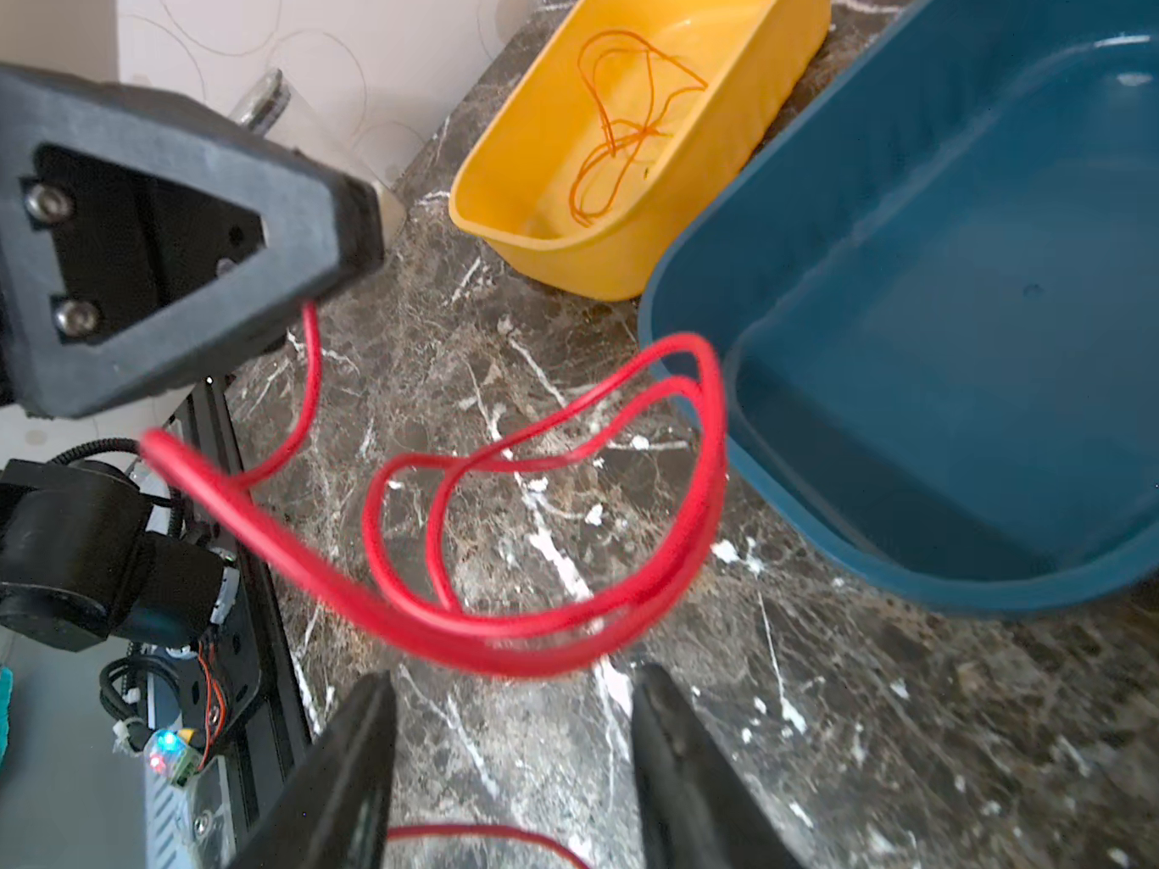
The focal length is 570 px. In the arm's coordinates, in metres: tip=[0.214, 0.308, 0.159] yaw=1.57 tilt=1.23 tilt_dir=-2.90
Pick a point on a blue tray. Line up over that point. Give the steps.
Blue tray: at (1001, 286)
Where the gripper would land: (756, 782)
Gap right in the image ~ 0.131 m
Gap up in the image ~ 0.135 m
Image right, in the arm's axes = (cos(yaw), sin(yaw)) = (cos(1.57), sin(1.57)) = (0.001, 1.000)
Image up, in the arm's axes = (-sin(yaw), cos(yaw)) = (-1.000, 0.001)
Move = gap right * image right + gap up * image up = 0.131 * (0.001, 1.000) + 0.135 * (-1.000, 0.001) = (-0.135, 0.131) m
Goal = tip + move = (0.214, 0.308) + (-0.135, 0.131) = (0.079, 0.439) m
Distance to move = sqrt((-0.135)**2 + 0.131**2) = 0.188 m
Already lined up (within 0.02 m)? 0.188 >= 0.02, so no
